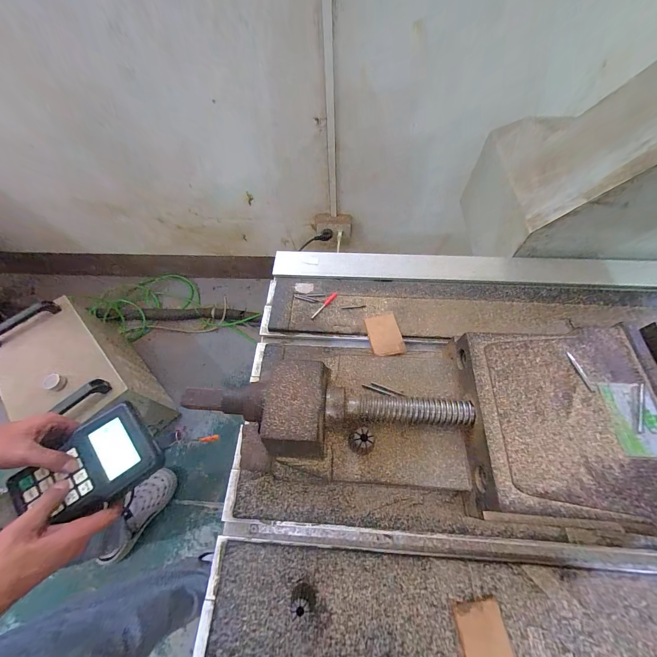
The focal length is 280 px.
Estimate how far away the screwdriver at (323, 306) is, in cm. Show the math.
Edges: (336, 292), (311, 318)
Physical size across the line of sight ≈ 4.8 cm
Size in pixels = √((336 - 311)² + (318 - 292)²) = 36 px
Distance from the camera = focal length · physical size / size in pixels = 280 · 4.8 / 36 = 37.3 cm
